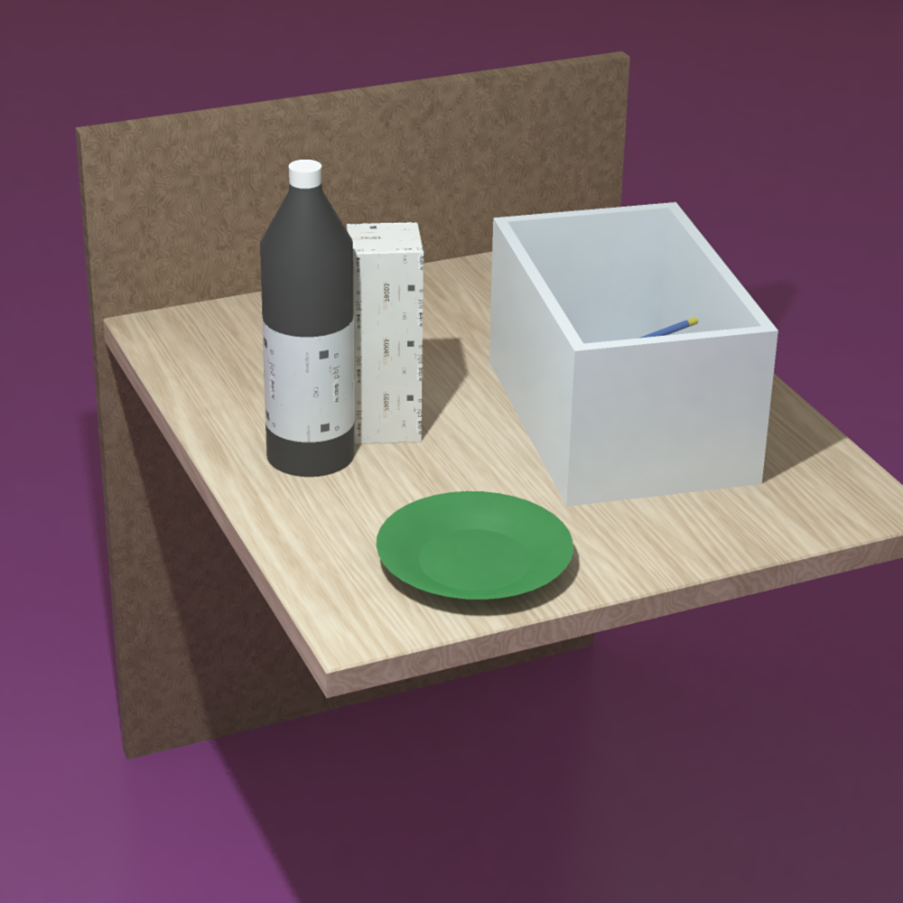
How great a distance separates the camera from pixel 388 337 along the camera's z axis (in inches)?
83.47

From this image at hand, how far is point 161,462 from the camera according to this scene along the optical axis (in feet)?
8.29

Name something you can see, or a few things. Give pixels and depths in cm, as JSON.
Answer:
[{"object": "bottle", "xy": [308, 330], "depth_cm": 204.0}, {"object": "box", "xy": [387, 331], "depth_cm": 211.7}]

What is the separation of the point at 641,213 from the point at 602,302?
10.8 cm

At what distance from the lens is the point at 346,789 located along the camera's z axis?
267.8 centimetres

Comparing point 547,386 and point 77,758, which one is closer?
point 547,386

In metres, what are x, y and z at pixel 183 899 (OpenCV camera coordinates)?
(-0.310, 0.520, 2.503)

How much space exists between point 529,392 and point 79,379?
5.098 feet

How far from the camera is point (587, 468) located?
206.7 centimetres

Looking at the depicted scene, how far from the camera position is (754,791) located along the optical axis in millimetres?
2688

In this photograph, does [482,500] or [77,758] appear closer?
[482,500]

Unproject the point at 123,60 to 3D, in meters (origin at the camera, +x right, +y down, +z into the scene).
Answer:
(-0.734, -0.874, 4.833)

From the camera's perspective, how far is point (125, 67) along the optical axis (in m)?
4.80

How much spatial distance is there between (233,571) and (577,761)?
1.640ft

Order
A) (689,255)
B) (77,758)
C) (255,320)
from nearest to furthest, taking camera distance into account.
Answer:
1. (689,255)
2. (255,320)
3. (77,758)

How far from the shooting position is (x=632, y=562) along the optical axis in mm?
2003

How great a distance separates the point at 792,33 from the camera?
199.21 inches

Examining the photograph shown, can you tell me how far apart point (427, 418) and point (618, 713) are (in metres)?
0.74
